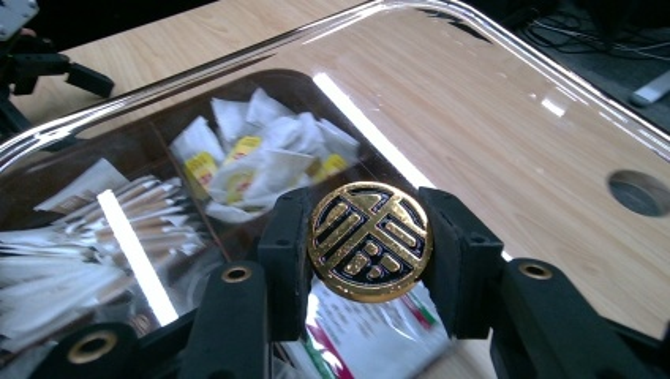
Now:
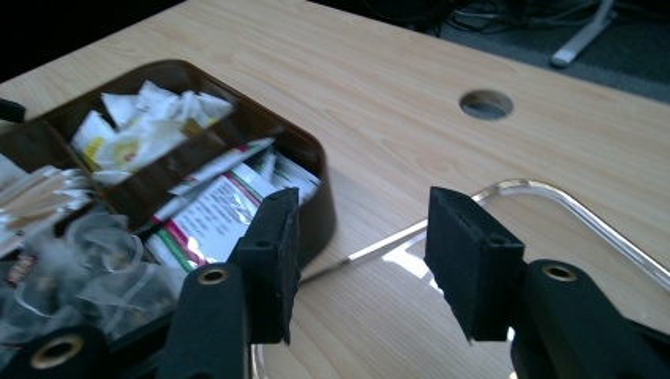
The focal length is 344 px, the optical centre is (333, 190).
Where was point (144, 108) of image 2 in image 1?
[255, 122]
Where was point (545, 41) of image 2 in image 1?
[628, 73]
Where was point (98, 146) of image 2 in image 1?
[204, 162]
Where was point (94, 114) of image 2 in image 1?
[200, 120]
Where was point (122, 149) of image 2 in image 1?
[236, 179]
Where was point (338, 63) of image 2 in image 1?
[460, 98]
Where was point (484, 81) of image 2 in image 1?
[636, 160]
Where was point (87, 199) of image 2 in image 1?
[202, 244]
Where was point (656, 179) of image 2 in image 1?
out of view
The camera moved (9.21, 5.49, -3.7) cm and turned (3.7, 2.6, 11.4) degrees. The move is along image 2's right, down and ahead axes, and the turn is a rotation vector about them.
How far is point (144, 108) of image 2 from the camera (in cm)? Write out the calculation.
Match in image 1: (255, 122)
Lens distortion: small
Corrected for the turn = (255, 122) rotated by (-3.7, -2.6, -11.4) degrees = (229, 162)
Parallax in x = 229 - 144 = 85 px
Pixels from centre = 229 - 333 = -104 px
Depth = (focal length · move right - pixels from centre · move ahead) / parallax = (344 · 9.21 - (-104) · (-3.7)) / 85 = (3168.24 - 384.8) / 85 = 2783.44 / 85 = 32.7 cm
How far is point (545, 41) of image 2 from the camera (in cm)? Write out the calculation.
Match in image 1: (628, 73)
Lens distortion: small
Corrected for the turn = (628, 73) rotated by (-3.7, -2.6, -11.4) degrees = (571, 50)
Parallax in x = 571 - 545 = 26 px
Pixels from centre = 571 - 333 = 238 px
Depth = (focal length · move right - pixels from centre · move ahead) / parallax = (344 · 9.21 - 238 · (-3.7)) / 26 = (3168.24 - (-880.6)) / 26 = 4048.84 / 26 = 155.7 cm
